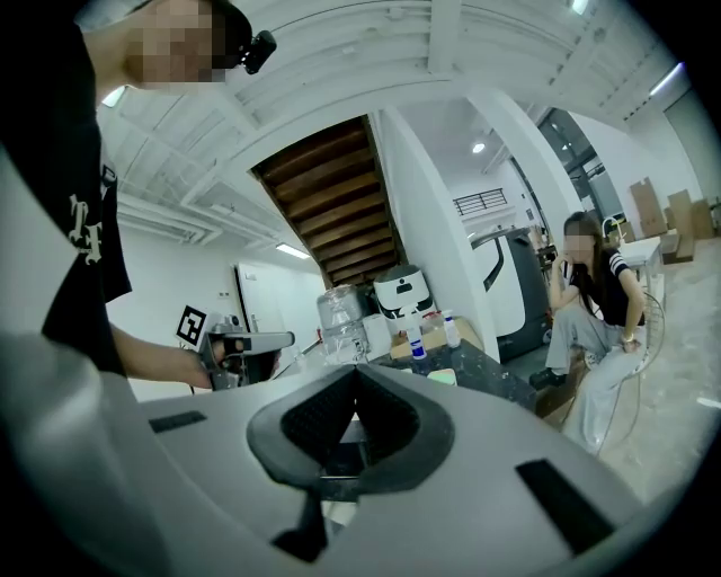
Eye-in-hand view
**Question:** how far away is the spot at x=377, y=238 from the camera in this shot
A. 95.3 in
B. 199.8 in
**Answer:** A

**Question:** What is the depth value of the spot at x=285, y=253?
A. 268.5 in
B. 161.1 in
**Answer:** B

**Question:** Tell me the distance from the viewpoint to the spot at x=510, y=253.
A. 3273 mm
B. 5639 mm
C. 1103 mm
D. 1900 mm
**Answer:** C

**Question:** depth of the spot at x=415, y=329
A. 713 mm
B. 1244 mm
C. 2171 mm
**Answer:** A

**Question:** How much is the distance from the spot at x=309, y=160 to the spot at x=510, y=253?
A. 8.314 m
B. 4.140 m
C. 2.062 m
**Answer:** C

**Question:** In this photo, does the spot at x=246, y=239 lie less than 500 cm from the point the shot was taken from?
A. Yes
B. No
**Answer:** A

